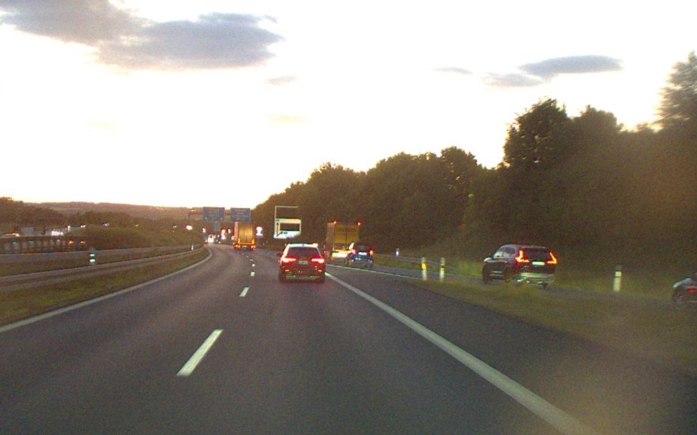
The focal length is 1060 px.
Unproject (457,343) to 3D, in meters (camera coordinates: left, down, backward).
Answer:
(-1.68, 1.85, -16.42)

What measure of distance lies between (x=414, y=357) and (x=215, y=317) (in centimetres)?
798

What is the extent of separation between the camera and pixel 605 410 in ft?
32.7

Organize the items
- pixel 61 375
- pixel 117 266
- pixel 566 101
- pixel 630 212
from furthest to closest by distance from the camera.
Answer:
pixel 566 101
pixel 630 212
pixel 117 266
pixel 61 375

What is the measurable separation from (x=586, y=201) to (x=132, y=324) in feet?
138

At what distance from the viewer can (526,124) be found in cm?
7140

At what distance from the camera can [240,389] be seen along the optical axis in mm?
10953

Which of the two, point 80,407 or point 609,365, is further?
point 609,365

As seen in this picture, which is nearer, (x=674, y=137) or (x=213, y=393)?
(x=213, y=393)

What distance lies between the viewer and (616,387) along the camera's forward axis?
11418 millimetres

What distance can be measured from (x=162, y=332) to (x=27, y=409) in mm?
8347

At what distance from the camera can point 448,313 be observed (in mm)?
23656

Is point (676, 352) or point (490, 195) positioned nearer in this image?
point (676, 352)

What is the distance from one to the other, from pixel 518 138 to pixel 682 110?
19.7 m

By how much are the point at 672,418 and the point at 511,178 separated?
63209mm

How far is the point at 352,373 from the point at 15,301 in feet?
40.8

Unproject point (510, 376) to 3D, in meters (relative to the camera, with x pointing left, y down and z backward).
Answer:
(-1.87, 1.75, -12.34)

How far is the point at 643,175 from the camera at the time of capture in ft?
176

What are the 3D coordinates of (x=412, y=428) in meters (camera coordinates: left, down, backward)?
(-0.53, 1.69, -8.93)

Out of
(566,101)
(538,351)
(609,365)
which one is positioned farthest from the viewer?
(566,101)

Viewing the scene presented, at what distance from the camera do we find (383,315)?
22.8 m

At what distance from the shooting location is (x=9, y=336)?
54.0ft

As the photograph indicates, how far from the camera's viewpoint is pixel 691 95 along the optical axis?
49997mm
